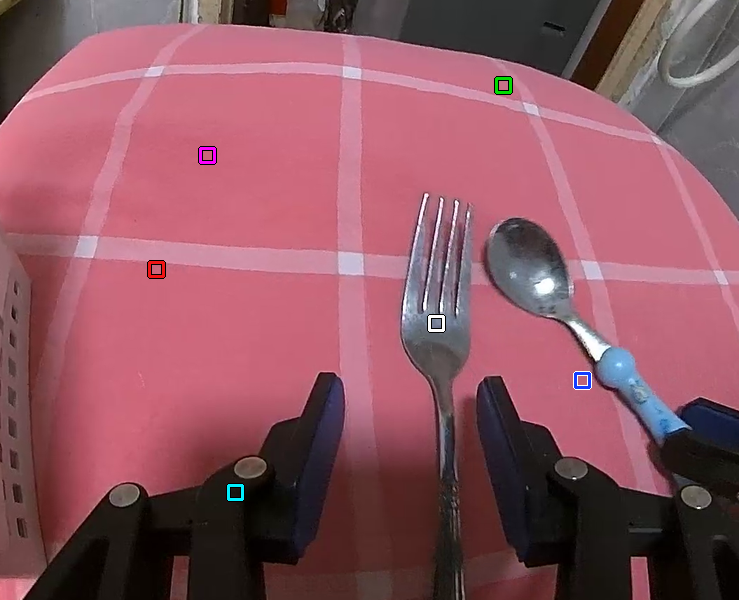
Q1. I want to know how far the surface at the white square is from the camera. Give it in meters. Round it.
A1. roughly 0.14 m

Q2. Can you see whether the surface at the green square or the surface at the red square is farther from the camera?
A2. the surface at the green square

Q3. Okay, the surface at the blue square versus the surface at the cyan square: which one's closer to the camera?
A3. the surface at the cyan square

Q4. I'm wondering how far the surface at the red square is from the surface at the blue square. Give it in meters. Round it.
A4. roughly 0.16 m

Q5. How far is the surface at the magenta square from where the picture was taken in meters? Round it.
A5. roughly 0.16 m

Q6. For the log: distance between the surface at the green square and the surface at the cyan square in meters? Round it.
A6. roughly 0.24 m

